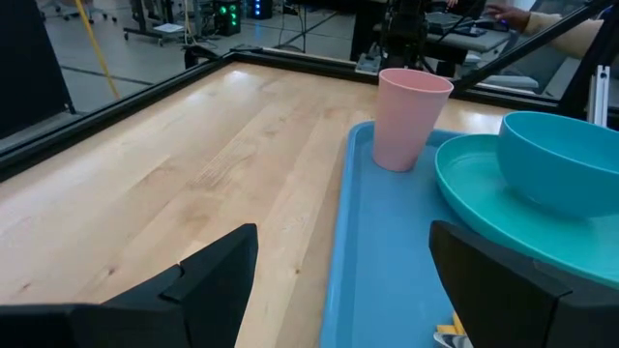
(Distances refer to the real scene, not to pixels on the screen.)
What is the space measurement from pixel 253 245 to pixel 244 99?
48.0 cm

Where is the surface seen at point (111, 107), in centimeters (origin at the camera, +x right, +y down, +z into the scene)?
(-27.3, -9.5, 42.2)

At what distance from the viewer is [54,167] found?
1.076 ft

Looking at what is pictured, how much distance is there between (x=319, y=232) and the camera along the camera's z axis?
0.293 metres

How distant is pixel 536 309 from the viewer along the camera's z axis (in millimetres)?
62

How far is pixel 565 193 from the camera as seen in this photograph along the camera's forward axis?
0.288 meters

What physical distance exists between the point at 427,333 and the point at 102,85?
10.883 feet

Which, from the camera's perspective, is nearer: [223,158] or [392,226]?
[392,226]

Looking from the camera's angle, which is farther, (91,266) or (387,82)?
(387,82)

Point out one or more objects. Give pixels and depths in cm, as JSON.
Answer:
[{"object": "cup", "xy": [409, 118], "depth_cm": 35.6}]

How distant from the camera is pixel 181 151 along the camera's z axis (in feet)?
1.252

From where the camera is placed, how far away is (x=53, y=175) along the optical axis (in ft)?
1.042

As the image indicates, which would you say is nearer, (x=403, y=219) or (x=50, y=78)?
(x=403, y=219)

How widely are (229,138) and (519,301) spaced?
0.394 m

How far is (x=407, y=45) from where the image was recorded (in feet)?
2.134

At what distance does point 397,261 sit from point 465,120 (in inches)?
16.20

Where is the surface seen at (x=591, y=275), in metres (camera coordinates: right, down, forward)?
(0.211, 0.074, 0.234)

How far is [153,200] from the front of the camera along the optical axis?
30.3cm
